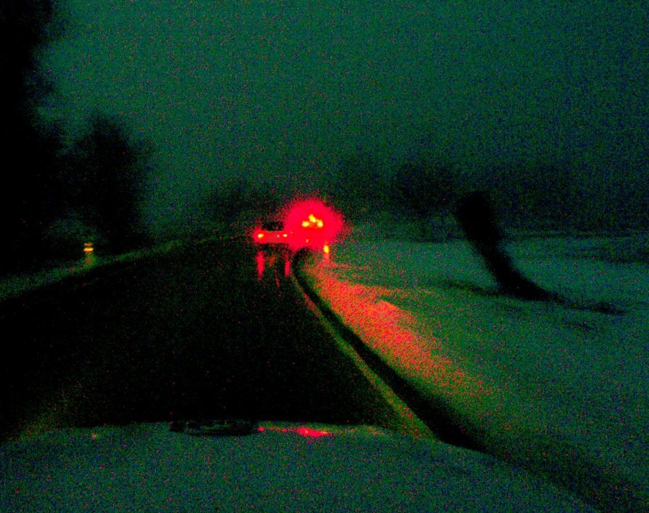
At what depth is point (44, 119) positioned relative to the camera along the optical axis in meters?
9.80

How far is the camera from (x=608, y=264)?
56.7ft

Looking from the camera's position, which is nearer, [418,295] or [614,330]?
[614,330]

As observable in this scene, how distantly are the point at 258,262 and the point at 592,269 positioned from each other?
14838mm

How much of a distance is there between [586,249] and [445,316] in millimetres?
18585

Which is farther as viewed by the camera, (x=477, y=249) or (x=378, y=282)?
(x=378, y=282)

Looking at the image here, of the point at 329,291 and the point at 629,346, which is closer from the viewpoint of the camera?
the point at 629,346

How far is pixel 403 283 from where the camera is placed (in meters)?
12.6

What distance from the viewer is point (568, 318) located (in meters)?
8.85

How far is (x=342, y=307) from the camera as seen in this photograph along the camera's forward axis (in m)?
9.59

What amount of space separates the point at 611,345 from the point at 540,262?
11217 mm

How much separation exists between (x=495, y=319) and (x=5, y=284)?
11.1 m

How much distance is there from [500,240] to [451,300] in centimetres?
204

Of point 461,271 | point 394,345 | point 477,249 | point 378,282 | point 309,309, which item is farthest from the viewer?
point 461,271

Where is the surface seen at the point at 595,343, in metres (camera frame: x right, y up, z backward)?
(3.01, -0.96, -7.27)

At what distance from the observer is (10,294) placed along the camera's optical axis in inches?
399

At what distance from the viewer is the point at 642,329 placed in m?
8.16

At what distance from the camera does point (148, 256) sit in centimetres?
2026

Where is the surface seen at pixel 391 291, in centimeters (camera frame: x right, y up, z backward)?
(107, -59, -1016)

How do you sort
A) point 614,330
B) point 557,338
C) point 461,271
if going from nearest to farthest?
point 557,338, point 614,330, point 461,271

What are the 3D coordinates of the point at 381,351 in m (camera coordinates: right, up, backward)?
(0.57, -1.07, -6.67)

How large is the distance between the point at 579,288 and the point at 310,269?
693cm

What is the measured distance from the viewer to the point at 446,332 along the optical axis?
23.1ft
